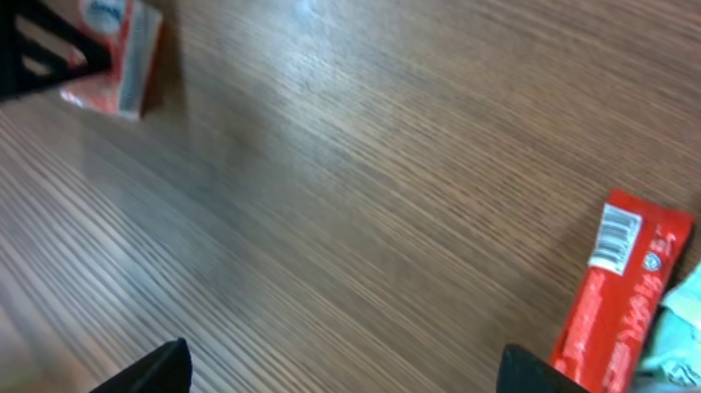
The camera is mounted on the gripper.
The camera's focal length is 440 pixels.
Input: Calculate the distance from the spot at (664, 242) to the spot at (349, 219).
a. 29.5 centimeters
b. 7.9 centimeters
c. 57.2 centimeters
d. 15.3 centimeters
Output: d.
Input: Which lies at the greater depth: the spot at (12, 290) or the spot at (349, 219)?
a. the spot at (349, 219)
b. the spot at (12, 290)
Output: b.
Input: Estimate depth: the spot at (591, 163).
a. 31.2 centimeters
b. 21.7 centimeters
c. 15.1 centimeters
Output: b.
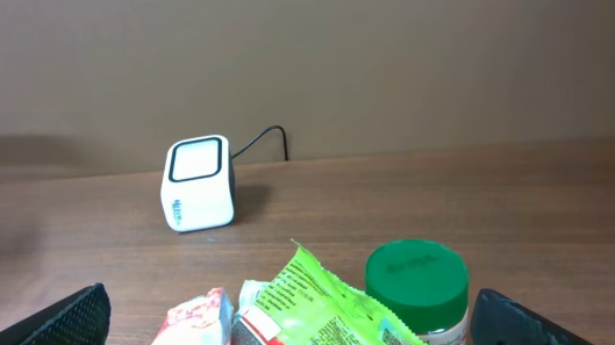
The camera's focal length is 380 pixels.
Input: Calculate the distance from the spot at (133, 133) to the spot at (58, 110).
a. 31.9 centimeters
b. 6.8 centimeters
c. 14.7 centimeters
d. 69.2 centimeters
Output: c.
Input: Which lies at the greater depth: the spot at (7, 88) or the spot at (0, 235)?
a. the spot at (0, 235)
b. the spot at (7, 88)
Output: b.
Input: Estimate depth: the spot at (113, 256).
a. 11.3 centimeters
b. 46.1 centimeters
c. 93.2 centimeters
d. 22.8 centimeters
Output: b.
